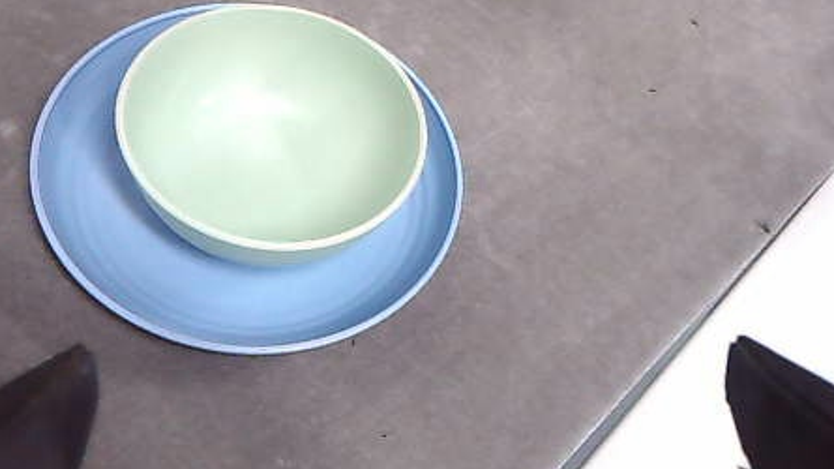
Horizontally, the green bowl located at 270,122 falls on this side of the gripper in the photo: left
For the blue plate located at 190,299 versus the green bowl located at 270,122 in the camera frame, the vertical direction is down.
The correct sideways move for the gripper to avoid the blue plate located at 190,299 is to the right.
